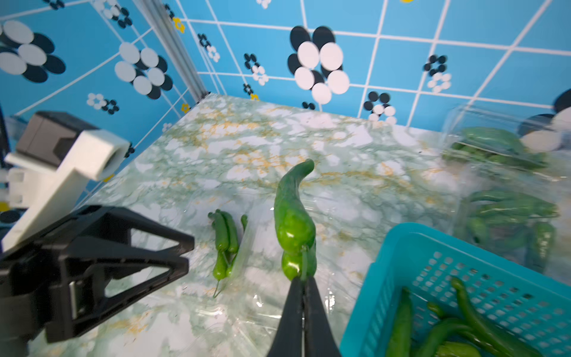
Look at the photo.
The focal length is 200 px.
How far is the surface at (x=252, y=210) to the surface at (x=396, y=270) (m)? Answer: Just about 0.255 m.
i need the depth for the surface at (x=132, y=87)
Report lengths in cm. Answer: I'd say 57.7 cm.
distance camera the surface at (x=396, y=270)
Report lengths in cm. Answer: 25.2 cm, roughly.
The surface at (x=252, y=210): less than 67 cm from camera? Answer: yes
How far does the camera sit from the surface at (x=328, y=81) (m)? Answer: 0.504 m from the camera.
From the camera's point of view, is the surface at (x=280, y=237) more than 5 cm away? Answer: yes
